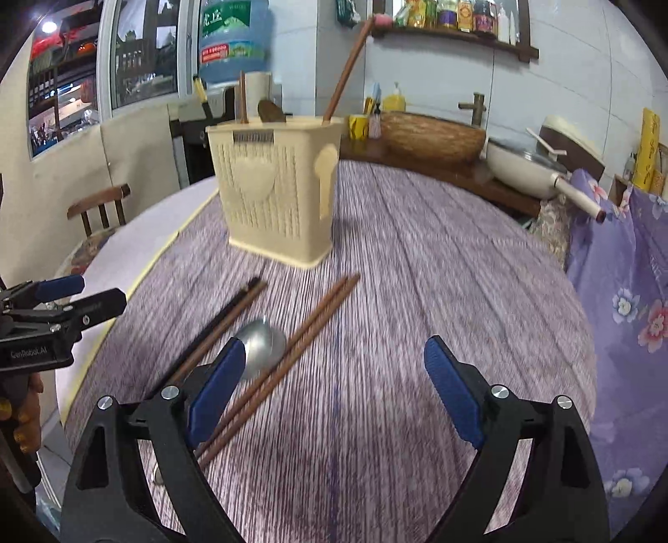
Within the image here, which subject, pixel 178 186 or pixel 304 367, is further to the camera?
pixel 178 186

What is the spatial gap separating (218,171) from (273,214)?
0.086 metres

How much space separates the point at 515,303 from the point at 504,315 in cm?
3.2

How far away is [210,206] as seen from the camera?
41.3cm

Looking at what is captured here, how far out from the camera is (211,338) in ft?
0.655

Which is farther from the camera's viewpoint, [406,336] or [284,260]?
[284,260]

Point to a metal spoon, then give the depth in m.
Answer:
(263,347), 0.176 m

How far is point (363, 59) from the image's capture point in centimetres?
88.3

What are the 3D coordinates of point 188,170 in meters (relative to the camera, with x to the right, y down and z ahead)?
(-0.615, -0.416, 0.894)

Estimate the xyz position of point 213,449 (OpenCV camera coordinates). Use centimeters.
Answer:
(-8.1, 12.0, 12.7)

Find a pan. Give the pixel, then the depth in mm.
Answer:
(526, 171), 507 mm

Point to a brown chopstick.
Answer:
[228, 320]

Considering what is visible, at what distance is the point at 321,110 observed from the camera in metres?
0.823

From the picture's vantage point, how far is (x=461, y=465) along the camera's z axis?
0.120m

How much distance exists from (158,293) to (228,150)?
0.176 m

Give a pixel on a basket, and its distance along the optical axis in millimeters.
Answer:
(430, 136), 638 millimeters

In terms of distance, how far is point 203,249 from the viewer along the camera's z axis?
1.017 ft

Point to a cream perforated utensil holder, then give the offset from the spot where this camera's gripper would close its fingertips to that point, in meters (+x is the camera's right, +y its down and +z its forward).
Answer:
[276, 201], offset (-0.059, -0.104, 0.116)

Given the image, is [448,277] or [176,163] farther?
[176,163]

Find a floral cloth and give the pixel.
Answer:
(626,313)

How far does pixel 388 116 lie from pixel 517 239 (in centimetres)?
56.8

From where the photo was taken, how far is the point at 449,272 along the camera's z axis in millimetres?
287

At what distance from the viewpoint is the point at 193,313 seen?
0.224 m
